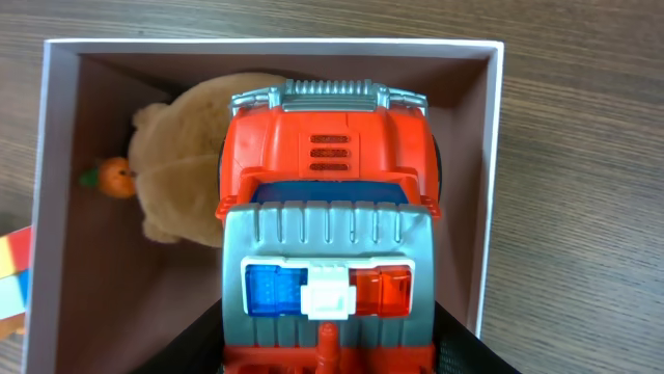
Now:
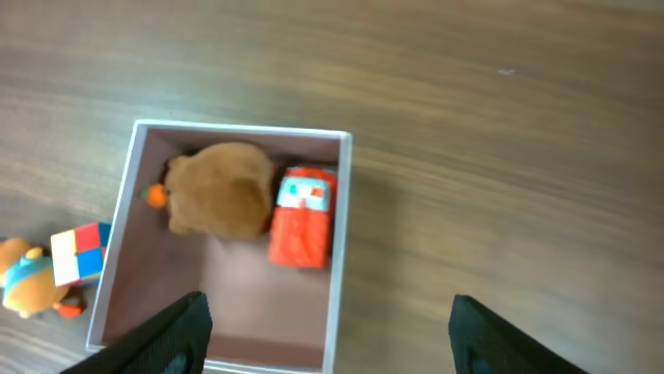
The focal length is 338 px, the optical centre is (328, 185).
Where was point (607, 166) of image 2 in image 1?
out of view
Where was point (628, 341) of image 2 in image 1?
out of view
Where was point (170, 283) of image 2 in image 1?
[171, 298]
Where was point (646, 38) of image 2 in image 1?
out of view
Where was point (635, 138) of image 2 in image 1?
out of view
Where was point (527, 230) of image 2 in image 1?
out of view
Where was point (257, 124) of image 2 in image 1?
[283, 39]
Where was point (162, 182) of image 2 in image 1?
[124, 154]
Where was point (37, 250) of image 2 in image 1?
out of view
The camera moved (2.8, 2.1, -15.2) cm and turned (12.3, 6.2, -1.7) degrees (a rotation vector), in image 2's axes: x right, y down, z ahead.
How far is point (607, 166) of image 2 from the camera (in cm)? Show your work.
In image 1: out of view, so can't triangulate
Depth ≈ 35.5 cm
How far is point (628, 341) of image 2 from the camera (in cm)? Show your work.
In image 1: out of view, so can't triangulate
Depth ≈ 31.6 cm
